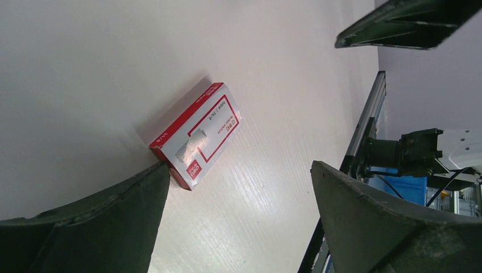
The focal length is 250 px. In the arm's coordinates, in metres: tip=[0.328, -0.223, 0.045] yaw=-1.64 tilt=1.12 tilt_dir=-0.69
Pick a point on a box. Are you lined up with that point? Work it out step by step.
Box: pixel (190, 145)
Going straight down, the gripper lands at: (208, 162)
Gap right in the picture ~ -0.016 m
Gap up in the picture ~ 0.013 m
Picture right, in the arm's axes = (cos(yaw), sin(yaw)) = (cos(-1.64), sin(-1.64)) = (-0.069, -0.998)
Picture up, in the arm's axes = (-sin(yaw), cos(yaw)) = (0.998, -0.069)
Move = gap right * picture right + gap up * picture up = -0.016 * (-0.069, -0.998) + 0.013 * (0.998, -0.069) = (0.014, 0.015) m
Target = tip + move = (0.328, -0.223) + (0.014, 0.015) = (0.342, -0.208) m
Length of the move = sqrt(0.014**2 + 0.015**2) = 0.021 m
Lined up (within 0.02 m)? 0.021 >= 0.02, so no
